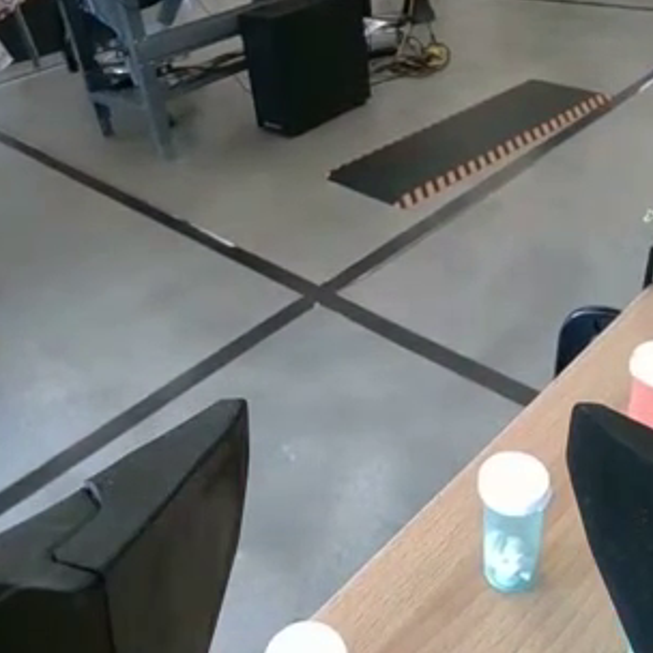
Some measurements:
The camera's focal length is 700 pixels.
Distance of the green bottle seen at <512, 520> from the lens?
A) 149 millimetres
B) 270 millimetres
B

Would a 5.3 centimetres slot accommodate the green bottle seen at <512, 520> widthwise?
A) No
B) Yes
B

